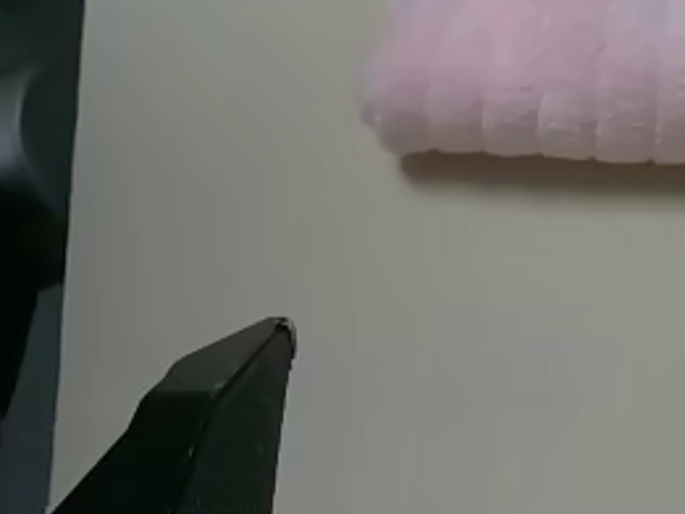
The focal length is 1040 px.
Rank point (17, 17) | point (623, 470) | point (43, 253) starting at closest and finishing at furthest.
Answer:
point (623, 470) → point (43, 253) → point (17, 17)

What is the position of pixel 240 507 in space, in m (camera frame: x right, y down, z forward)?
(-0.010, 0.026, 0.109)

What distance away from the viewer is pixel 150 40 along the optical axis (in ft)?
1.023

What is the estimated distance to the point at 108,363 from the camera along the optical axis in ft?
0.869

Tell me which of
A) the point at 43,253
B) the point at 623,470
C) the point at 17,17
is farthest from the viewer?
the point at 17,17

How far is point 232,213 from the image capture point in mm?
274

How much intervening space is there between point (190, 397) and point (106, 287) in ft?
0.568

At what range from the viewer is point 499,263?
0.238 m

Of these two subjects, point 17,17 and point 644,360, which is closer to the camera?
point 644,360

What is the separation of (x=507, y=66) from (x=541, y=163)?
0.082 ft

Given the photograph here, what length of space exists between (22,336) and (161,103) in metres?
0.229

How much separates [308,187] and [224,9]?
0.070 metres

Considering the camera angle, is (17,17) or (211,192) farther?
(17,17)

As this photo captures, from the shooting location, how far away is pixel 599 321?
0.223 m

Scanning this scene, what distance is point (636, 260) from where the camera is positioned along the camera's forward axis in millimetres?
227

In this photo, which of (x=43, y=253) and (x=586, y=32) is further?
(x=43, y=253)

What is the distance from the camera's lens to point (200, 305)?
26.4 centimetres

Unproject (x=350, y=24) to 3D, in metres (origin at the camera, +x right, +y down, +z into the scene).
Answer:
(0.003, -0.063, 0.287)

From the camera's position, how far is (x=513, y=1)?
0.260m

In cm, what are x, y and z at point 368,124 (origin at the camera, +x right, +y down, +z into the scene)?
(0.7, -3.3, 26.4)

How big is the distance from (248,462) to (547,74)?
0.519 feet

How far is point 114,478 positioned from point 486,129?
0.168 meters

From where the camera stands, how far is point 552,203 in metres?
0.242
